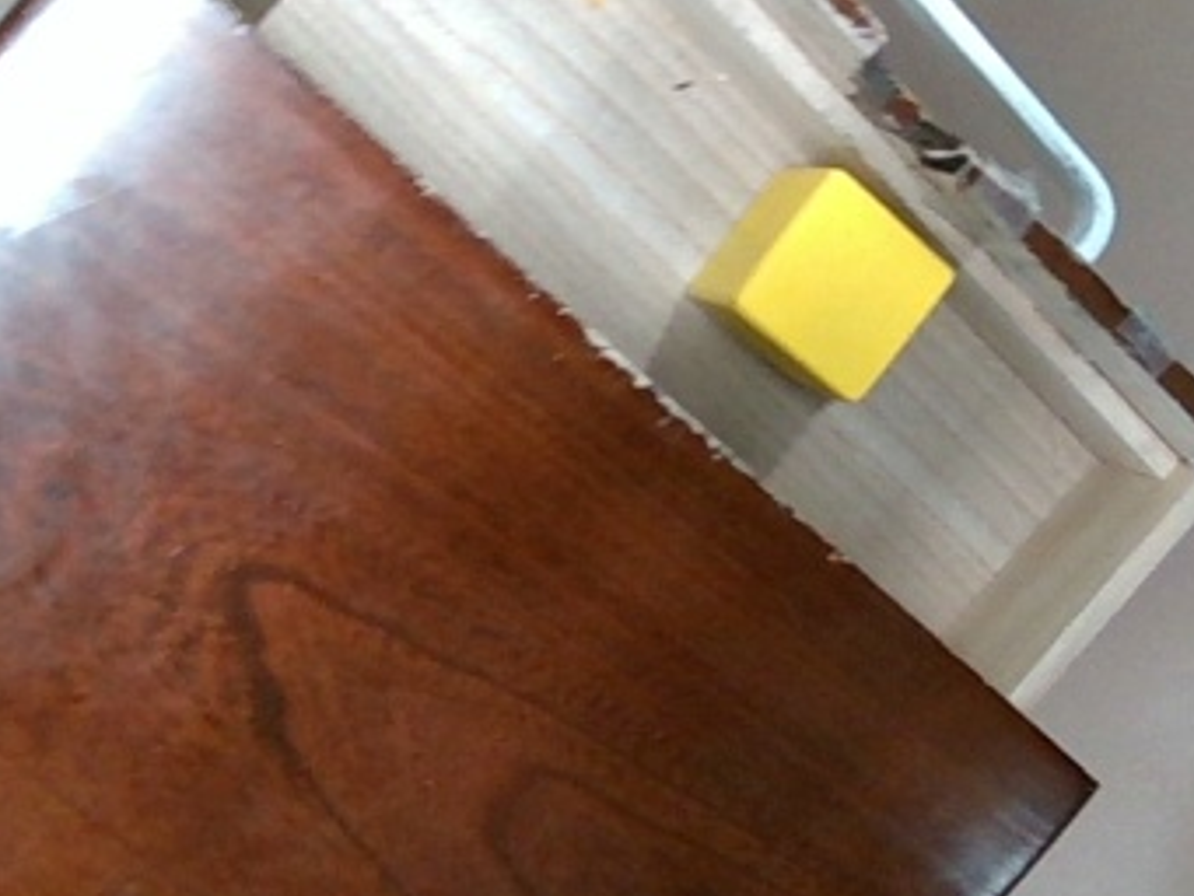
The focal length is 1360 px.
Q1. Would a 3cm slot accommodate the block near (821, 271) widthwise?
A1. No.

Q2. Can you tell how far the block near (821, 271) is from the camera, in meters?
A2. 0.380

